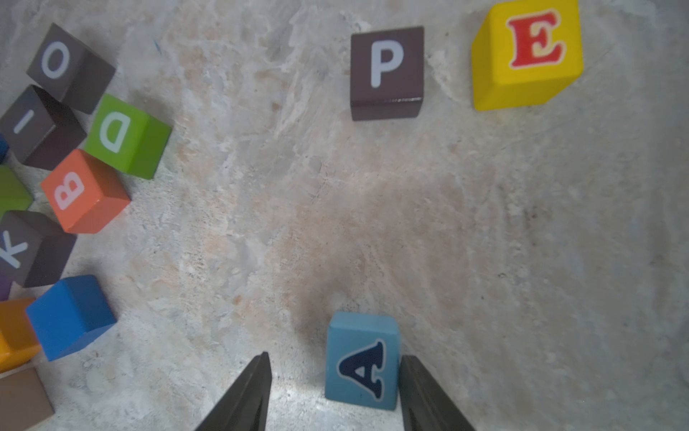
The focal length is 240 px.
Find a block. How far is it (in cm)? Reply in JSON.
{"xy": [386, 81], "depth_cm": 10.2}
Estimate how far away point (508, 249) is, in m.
0.106
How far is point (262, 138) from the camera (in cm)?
12.6
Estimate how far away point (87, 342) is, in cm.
13.5
